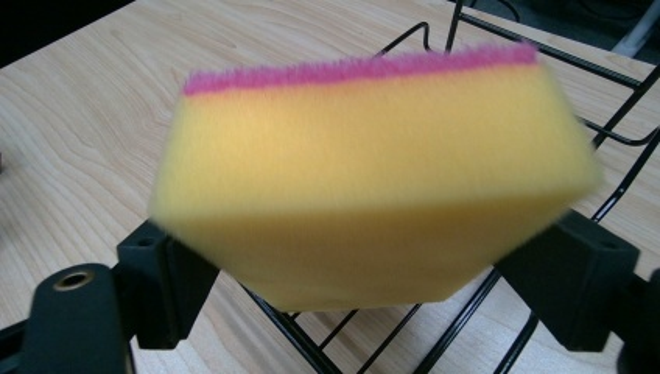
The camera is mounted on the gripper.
depth from camera for the spot at [136, 284]
A) 68 millimeters
B) 110 millimeters
A) 68 millimeters

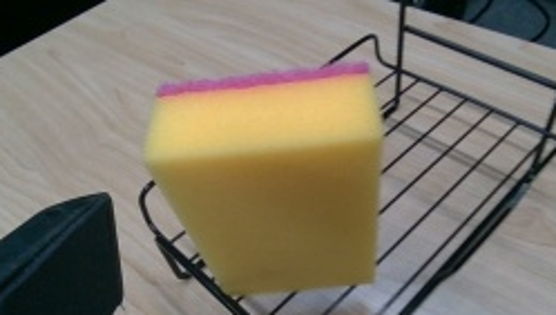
depth from camera for the spot at [286, 119]
A) 223 millimeters
B) 141 millimeters
B) 141 millimeters

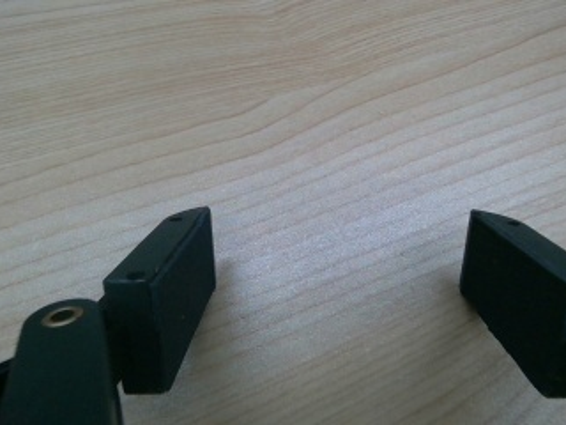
depth from camera for the spot at [285, 259]
A) 1036 millimeters
B) 242 millimeters
C) 117 millimeters
D) 501 millimeters
C) 117 millimeters

